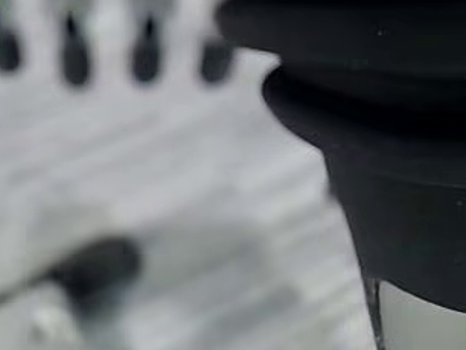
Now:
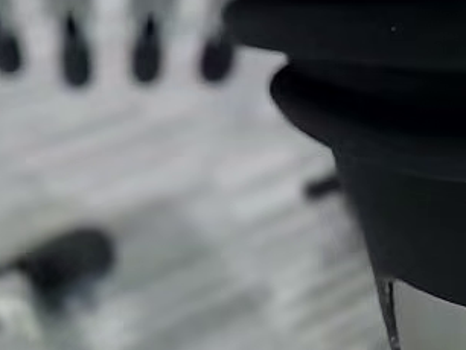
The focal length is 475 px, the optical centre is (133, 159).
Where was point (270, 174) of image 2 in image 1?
[292, 174]
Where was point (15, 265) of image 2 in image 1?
[49, 275]
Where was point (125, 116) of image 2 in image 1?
[146, 124]
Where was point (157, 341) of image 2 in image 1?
[188, 344]
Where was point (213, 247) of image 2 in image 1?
[239, 249]
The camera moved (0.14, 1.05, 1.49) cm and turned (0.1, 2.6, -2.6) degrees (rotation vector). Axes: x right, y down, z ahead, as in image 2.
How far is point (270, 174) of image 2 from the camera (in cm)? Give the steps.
In image 1: (292, 174)
Lens distortion: small
With the camera's turn undone = (292, 174) rotated by (-0.1, -2.6, 2.6) degrees = (268, 181)
Parallax in y = 181 - 174 = 7 px, too small to triangulate
Estimated depth ≈ 59.1 cm
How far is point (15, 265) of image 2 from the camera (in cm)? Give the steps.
In image 1: (49, 275)
Lens distortion: small
With the camera's turn undone = (49, 275) rotated by (-0.1, -2.6, 2.6) degrees = (21, 273)
Parallax in y = 273 - 265 = 8 px, too small to triangulate
Estimated depth ≈ 49.8 cm
